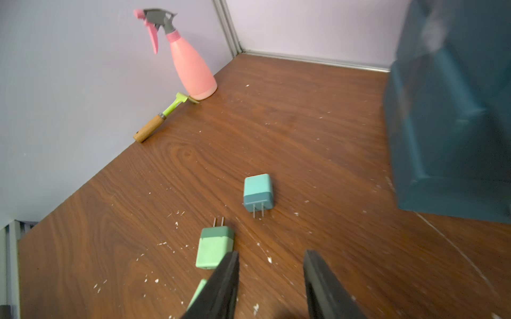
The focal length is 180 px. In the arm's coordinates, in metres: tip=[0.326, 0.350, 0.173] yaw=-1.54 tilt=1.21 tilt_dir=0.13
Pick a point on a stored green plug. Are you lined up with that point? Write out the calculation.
Stored green plug: at (217, 237)
Going straight down, the gripper lands at: (295, 299)
Gap right in the picture: about -0.092 m
Gap up in the picture: about 0.061 m
Picture right, in the arm's axes = (cos(yaw), sin(yaw)) = (cos(-1.54), sin(-1.54)) = (0.031, -1.000)
Picture up, in the arm's axes = (-sin(yaw), cos(yaw)) = (1.000, 0.031)
Move = gap right * picture right + gap up * picture up = -0.092 * (0.031, -1.000) + 0.061 * (1.000, 0.031) = (0.058, 0.094) m
Target = tip + move = (0.326, 0.350) + (0.058, 0.094) = (0.384, 0.444) m
Length of the move = sqrt(0.058^2 + 0.094^2) = 0.110 m
Lined up (within 0.02 m)? 0.110 >= 0.02, so no
